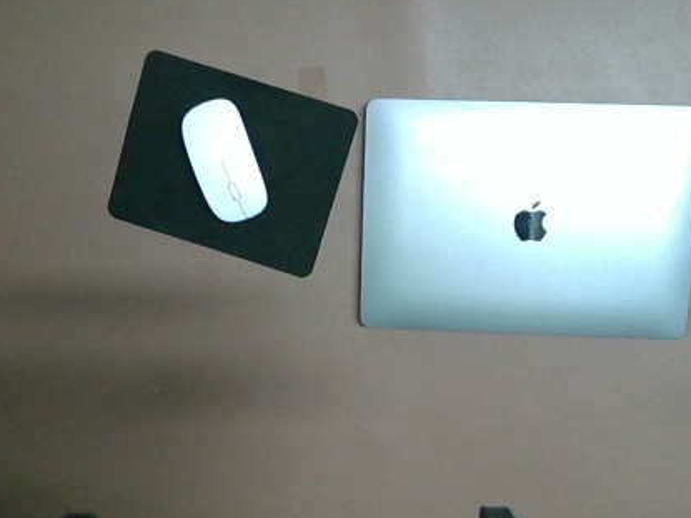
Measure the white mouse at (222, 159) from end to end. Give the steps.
Actual size ≈ 10.9 cm
Opposite edges: (203, 104), (243, 219)
Size in the image = √((243 − 203)² + (219 − 104)²) = 122 px
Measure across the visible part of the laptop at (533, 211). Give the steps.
Actual size ≈ 20.7 cm
Opposite edges: (530, 332), (537, 104)
Size in the image = √((537 − 530)² + (332 − 104)²) = 228 px
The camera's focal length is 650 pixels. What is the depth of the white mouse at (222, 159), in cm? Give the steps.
Depth = focal length × actual size / size in the image = 650 × 10.9 / 122 = 58.1 cm
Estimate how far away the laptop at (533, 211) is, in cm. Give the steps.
Depth = focal length × actual size / size in the image = 650 × 20.7 / 228 = 59.0 cm
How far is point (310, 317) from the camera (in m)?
0.619
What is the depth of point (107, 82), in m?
0.599
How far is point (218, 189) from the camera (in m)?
0.585
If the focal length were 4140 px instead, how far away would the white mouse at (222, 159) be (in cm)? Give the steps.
Depth = focal length × actual size / size in the image = 4140 × 10.9 / 122 = 369.9 cm
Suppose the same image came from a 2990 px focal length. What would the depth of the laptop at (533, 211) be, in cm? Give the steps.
Depth = focal length × actual size / size in the image = 2990 × 20.7 / 228 = 271.5 cm
